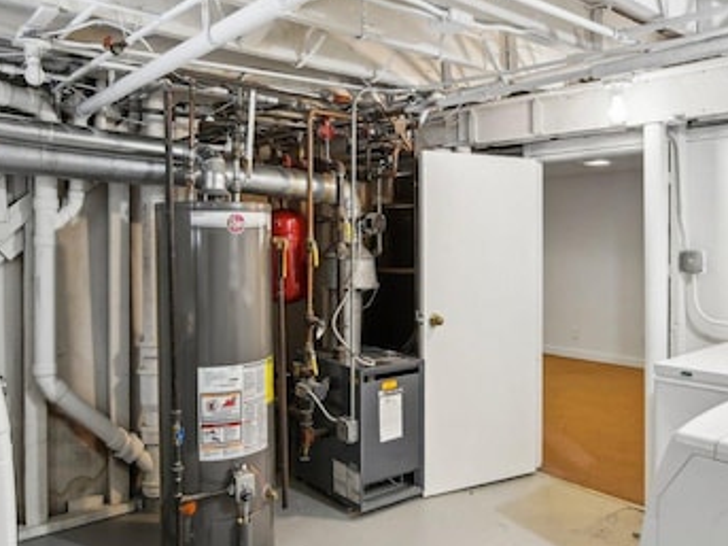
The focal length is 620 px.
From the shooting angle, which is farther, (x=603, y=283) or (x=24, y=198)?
(x=603, y=283)

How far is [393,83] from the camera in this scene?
128 inches

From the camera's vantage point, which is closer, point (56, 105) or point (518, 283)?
point (56, 105)

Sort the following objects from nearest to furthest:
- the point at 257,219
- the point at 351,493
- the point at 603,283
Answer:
the point at 257,219 → the point at 351,493 → the point at 603,283

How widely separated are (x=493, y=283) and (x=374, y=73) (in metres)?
1.40

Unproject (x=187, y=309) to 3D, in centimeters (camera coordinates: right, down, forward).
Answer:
(-76, 15, 271)

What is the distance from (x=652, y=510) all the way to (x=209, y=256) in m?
1.91

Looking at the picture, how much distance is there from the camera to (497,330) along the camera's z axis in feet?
12.0

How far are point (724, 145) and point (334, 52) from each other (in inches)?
78.3

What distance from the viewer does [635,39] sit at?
98.8 inches

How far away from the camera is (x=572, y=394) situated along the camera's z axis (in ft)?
18.1

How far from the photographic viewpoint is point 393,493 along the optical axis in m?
3.44

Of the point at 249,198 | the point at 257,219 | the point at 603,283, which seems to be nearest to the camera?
the point at 257,219

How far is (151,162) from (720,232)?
286cm

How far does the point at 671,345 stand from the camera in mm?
3263

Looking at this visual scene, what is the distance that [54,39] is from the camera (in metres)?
2.33

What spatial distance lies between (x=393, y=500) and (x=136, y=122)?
95.3 inches

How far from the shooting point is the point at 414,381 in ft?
11.3

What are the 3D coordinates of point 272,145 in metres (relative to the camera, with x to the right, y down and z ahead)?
(-0.61, -0.85, 4.10)

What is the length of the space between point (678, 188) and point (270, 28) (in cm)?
221

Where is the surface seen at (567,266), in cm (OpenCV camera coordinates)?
(219, -8, 672)

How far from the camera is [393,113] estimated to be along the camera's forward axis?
11.6 ft

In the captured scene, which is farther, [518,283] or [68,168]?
[518,283]
